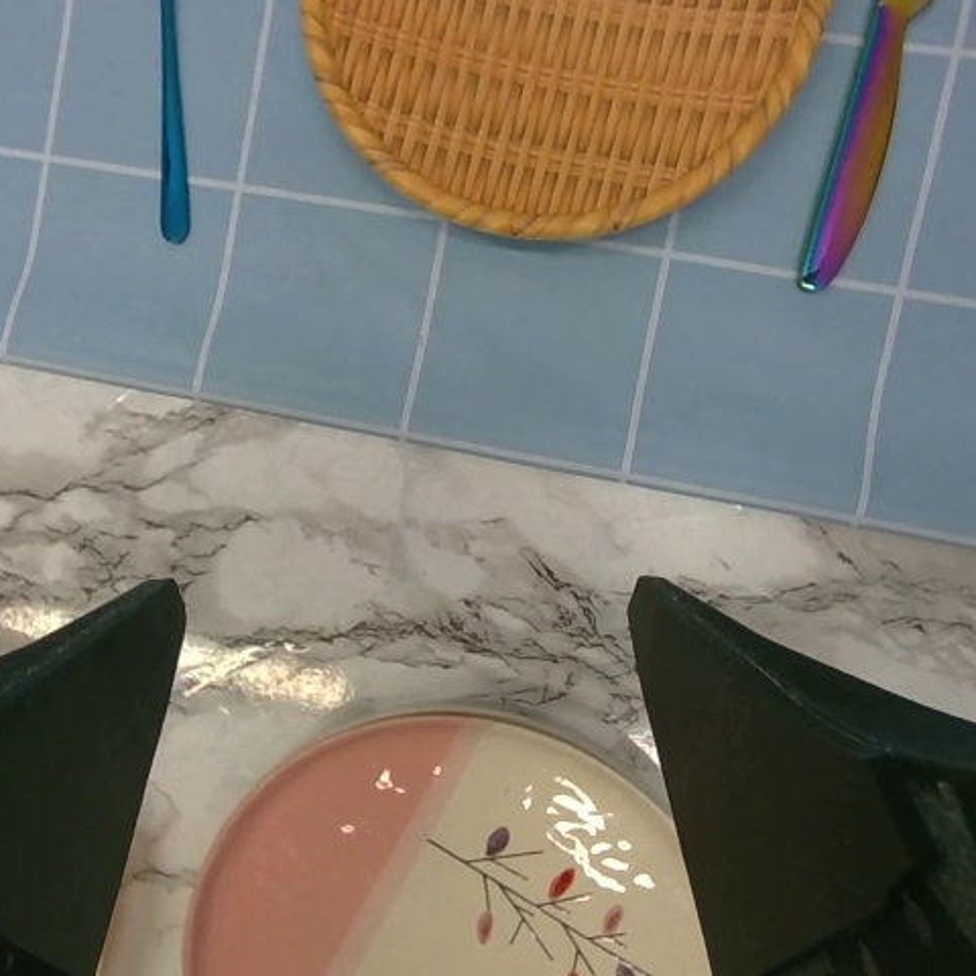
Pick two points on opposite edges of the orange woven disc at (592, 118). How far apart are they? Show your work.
Physical size: about 14.7 cm
Edge pixels: (336, 118), (775, 118)
Size in pixels = 775 - 336 = 439 px
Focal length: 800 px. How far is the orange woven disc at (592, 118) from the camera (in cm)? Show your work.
Depth = focal length * physical size / size in pixels = 800 * 14.7 / 439 = 26.8 cm
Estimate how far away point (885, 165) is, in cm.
27.7
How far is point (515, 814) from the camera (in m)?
0.290
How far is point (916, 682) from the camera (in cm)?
28.7
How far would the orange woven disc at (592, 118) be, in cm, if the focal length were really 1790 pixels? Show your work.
Depth = focal length * physical size / size in pixels = 1790 * 14.7 / 439 = 59.9 cm
